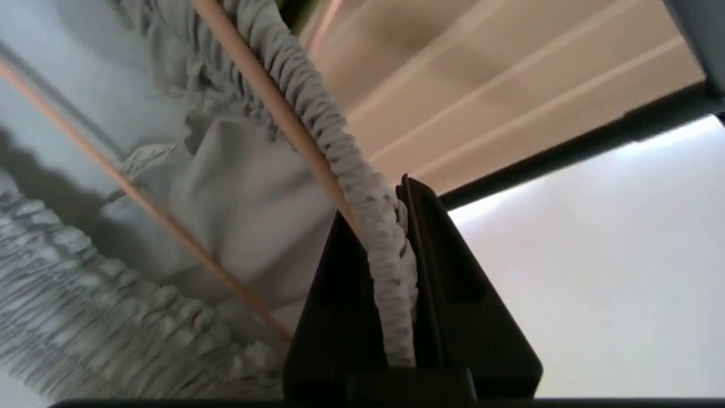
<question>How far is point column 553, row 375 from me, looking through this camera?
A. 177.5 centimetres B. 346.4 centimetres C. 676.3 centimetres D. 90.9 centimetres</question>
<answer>D</answer>
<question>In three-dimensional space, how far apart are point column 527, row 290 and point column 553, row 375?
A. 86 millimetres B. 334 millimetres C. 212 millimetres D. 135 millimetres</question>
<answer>C</answer>
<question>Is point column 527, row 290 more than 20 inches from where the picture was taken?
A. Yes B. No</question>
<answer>A</answer>
